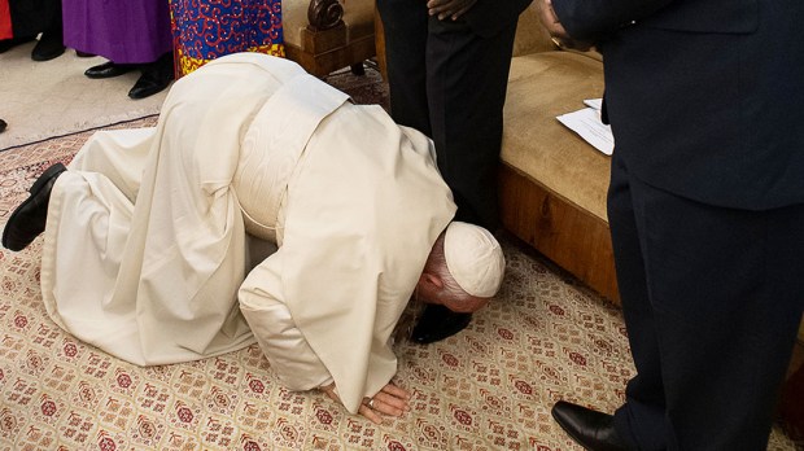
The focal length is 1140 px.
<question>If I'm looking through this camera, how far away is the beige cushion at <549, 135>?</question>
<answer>Roughly 10.4 feet.</answer>
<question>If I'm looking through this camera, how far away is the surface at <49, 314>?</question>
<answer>Roughly 10.8 feet.</answer>
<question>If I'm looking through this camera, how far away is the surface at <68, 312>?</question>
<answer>Roughly 10.6 feet.</answer>
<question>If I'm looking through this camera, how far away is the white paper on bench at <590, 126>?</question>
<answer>Roughly 10.4 feet.</answer>
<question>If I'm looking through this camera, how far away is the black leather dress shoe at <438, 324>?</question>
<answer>Roughly 10.7 feet.</answer>
